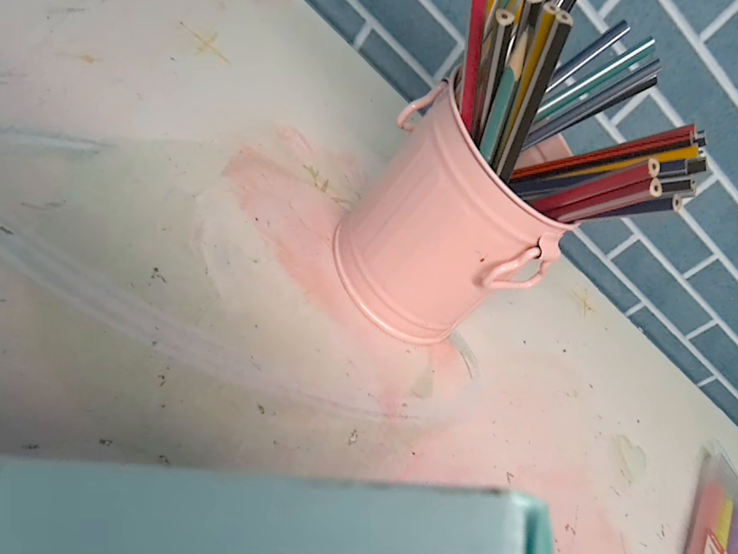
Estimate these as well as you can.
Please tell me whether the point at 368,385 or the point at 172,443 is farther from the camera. the point at 368,385
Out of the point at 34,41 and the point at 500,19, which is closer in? the point at 500,19
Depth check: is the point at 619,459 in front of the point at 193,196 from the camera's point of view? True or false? false
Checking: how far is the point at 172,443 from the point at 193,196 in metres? about 0.129 metres
